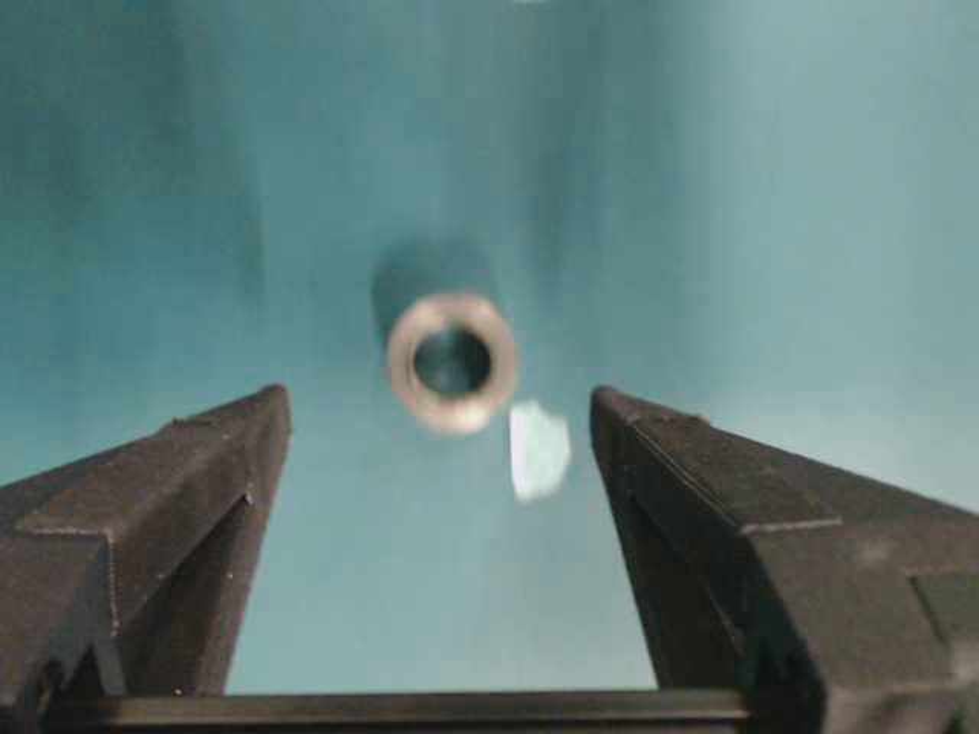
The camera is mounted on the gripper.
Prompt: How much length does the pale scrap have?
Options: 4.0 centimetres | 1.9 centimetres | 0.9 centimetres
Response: 1.9 centimetres

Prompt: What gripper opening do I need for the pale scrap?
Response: 1.2 centimetres

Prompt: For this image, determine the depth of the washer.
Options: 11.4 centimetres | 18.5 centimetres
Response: 18.5 centimetres

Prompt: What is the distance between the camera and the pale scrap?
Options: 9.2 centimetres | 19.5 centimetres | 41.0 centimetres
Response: 19.5 centimetres

